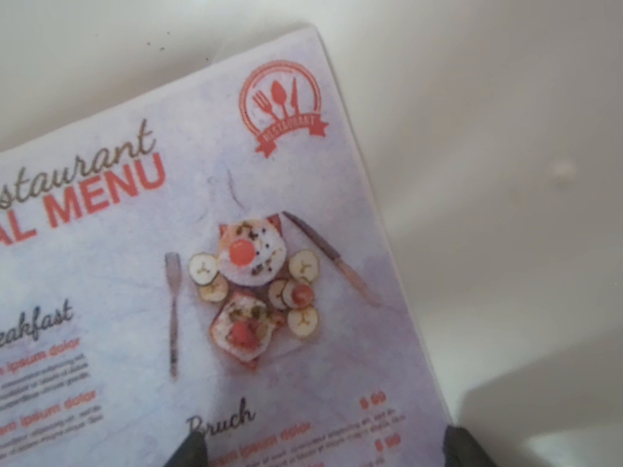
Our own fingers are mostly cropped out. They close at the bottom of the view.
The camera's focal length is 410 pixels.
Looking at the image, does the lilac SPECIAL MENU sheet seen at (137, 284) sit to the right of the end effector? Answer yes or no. no
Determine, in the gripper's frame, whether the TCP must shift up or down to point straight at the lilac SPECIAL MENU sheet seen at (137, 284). up
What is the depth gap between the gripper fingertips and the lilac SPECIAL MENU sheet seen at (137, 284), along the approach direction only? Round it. roughly 2cm
